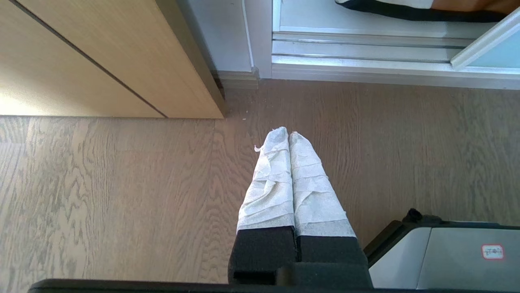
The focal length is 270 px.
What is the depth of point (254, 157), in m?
0.714
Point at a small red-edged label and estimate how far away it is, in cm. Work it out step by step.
Location: (492, 249)
Endpoints: (482, 252), (503, 252)
Size in the image = 503 - 482 = 21 px
Actual size ≈ 3.4 cm
Distance from the camera = focal length * actual size / size in the image = 270 * 3.4 / 21 = 43.7 cm
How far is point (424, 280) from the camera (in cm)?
41.8
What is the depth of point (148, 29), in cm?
33.6
